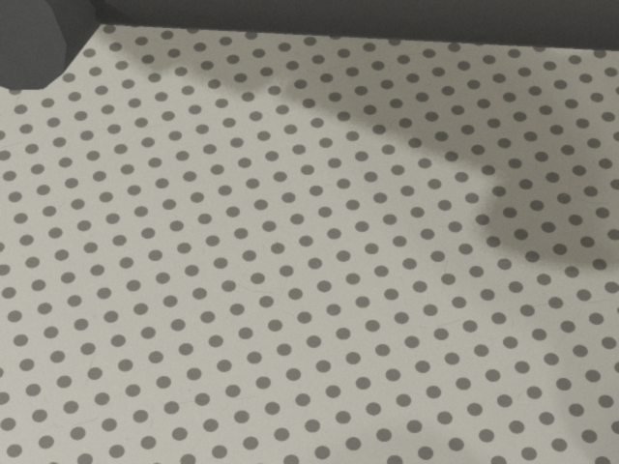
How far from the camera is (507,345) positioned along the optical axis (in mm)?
865

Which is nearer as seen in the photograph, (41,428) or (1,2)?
(1,2)

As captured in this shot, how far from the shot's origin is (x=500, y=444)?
827 mm

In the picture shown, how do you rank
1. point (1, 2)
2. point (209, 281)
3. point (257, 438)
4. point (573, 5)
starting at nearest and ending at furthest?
1. point (573, 5)
2. point (1, 2)
3. point (257, 438)
4. point (209, 281)

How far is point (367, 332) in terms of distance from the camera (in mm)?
872

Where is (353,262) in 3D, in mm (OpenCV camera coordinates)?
(24, 17, 901)

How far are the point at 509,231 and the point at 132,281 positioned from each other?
21.3cm

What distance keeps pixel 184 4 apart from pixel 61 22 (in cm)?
4.5

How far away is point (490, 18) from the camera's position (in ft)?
1.852

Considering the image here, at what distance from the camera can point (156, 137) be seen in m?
0.960

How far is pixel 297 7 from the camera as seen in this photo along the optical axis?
582 mm

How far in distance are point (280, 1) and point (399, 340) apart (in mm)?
324

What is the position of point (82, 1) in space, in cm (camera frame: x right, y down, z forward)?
(-8.4, -8.5, 60.0)

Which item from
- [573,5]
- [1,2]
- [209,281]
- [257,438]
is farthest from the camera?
[209,281]

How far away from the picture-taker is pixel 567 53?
99.8cm

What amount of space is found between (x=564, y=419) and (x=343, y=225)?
0.170 m

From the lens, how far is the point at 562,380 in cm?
85.1

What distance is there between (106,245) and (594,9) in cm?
42.4

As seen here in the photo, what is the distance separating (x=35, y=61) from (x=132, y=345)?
0.933 ft

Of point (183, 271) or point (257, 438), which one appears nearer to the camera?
point (257, 438)

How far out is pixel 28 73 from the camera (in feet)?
2.038

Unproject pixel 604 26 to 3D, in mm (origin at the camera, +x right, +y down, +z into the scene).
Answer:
(101, -70, 555)
